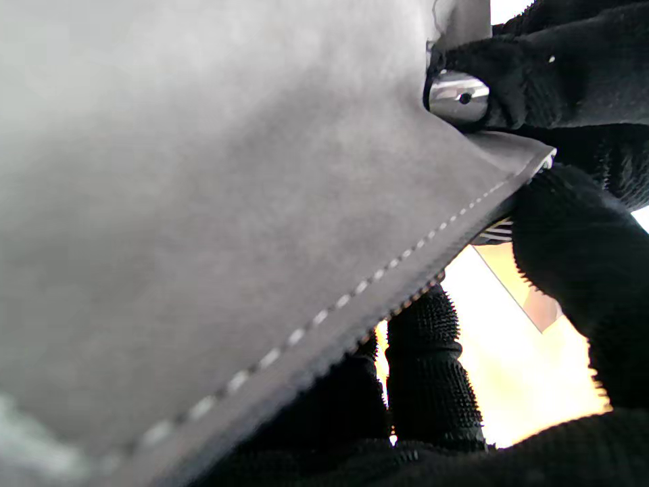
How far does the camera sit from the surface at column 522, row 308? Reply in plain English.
Around 65.0 centimeters.
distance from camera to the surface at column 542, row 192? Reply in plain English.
I'd say 7.5 centimeters.
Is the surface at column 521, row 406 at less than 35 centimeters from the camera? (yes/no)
No.
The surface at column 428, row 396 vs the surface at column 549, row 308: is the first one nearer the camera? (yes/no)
Yes.
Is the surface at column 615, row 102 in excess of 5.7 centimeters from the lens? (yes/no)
Yes.
